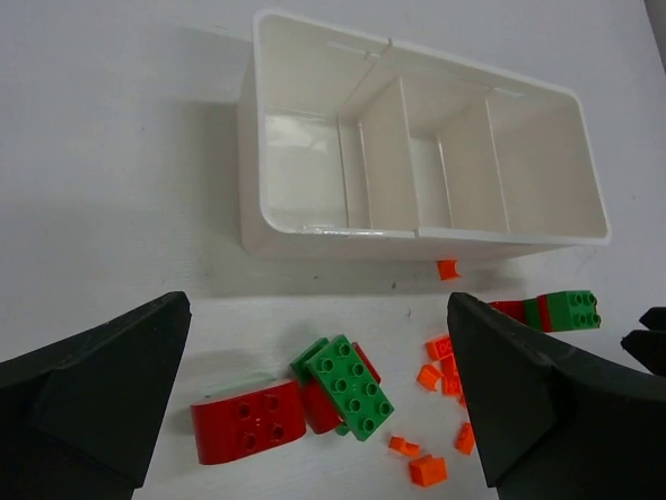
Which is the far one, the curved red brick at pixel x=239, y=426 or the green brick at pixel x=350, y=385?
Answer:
green brick
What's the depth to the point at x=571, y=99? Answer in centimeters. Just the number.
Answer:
38.3
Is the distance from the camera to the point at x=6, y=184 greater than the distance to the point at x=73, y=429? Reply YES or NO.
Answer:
YES
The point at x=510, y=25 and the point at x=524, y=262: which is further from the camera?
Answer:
point at x=510, y=25
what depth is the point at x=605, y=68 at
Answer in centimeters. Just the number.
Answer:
60.2
